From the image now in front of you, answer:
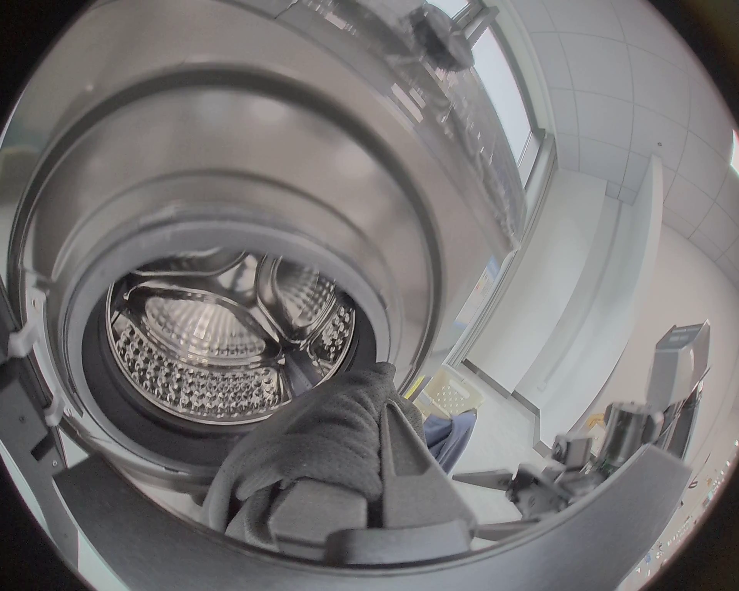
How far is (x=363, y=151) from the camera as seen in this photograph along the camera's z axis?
0.110 m

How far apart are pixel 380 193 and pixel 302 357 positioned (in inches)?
17.93

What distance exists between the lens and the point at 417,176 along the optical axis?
131 mm

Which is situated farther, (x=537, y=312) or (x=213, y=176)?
(x=537, y=312)

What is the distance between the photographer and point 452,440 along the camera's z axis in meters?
0.465

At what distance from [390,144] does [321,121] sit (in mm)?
45

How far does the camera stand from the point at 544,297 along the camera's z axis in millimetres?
1613

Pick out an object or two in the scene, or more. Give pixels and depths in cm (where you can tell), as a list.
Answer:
- drum (224, 339): 39.1 cm
- garment (322, 447)

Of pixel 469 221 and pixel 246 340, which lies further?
pixel 246 340

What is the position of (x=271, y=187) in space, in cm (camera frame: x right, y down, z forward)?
(-5.5, -6.1, 9.7)

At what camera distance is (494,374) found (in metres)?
1.886

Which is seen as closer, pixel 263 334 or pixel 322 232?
pixel 322 232

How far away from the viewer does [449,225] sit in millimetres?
174

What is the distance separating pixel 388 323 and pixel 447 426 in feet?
1.578

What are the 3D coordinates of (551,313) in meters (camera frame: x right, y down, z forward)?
(1.822, 0.177, 1.557)

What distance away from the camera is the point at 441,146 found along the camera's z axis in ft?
0.412

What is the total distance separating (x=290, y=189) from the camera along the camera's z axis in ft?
0.341

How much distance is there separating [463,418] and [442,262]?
53.0 centimetres
